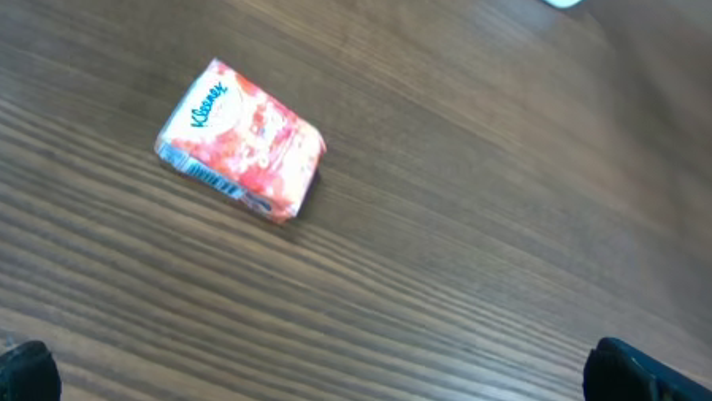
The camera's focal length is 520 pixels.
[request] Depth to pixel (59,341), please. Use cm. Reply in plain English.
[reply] Pixel (59,341) sits about 19.8 cm away.
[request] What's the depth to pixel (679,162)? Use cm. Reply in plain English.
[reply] Depth: 54.4 cm.
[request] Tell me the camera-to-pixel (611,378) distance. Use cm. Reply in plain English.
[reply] Around 8.8 cm.
